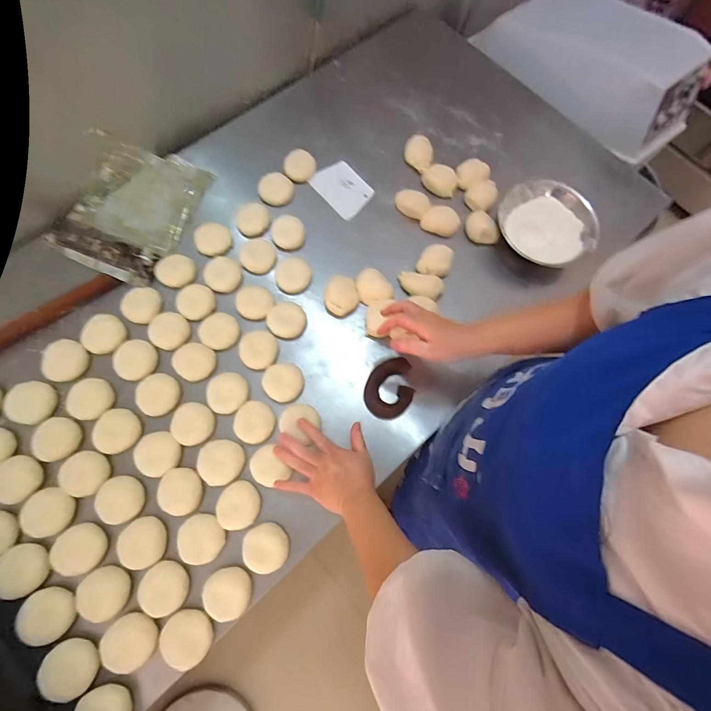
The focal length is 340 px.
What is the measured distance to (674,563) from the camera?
15.0cm

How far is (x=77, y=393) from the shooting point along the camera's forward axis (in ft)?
1.874

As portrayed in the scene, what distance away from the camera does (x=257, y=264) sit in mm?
652

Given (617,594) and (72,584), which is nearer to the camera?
(617,594)

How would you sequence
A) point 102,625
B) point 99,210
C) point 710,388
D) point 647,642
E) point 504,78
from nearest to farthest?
point 647,642
point 710,388
point 102,625
point 99,210
point 504,78

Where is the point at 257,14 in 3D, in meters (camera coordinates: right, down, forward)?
(-0.191, -0.665, 0.658)

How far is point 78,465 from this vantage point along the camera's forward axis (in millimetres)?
540

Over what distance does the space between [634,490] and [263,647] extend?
1607mm

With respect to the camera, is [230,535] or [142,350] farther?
[142,350]

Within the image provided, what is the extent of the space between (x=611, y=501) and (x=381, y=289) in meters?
0.500

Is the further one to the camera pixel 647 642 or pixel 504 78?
pixel 504 78

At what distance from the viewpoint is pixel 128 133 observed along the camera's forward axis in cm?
72.6

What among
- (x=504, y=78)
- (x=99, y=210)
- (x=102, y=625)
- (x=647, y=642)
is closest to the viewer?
(x=647, y=642)

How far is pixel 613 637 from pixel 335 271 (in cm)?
62.0

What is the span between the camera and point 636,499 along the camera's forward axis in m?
0.169

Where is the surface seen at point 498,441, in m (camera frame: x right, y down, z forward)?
(0.146, 0.088, 0.344)

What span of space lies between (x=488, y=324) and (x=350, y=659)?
1.686m

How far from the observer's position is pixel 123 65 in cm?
64.0

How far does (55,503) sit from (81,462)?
65 millimetres

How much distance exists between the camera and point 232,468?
53.8cm

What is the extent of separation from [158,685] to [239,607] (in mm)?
156

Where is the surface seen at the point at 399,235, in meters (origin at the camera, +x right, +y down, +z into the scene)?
(0.091, -0.245, 0.689)

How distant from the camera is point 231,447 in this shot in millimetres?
555
